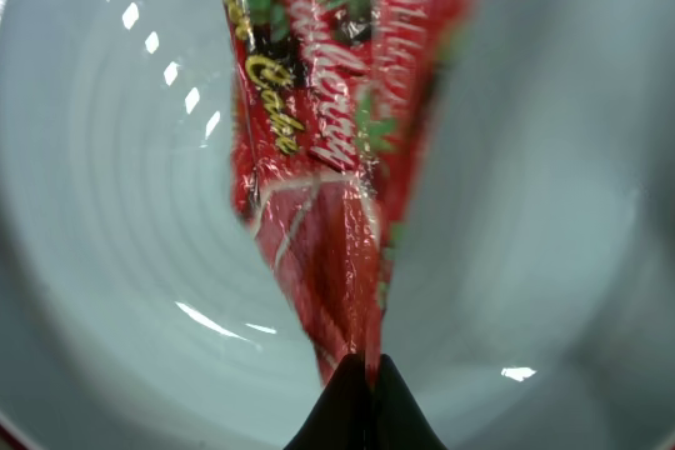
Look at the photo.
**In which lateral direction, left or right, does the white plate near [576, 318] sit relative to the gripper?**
right

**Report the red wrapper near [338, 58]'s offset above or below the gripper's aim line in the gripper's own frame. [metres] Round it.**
up 0.07

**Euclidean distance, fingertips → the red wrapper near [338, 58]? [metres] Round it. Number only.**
0.07

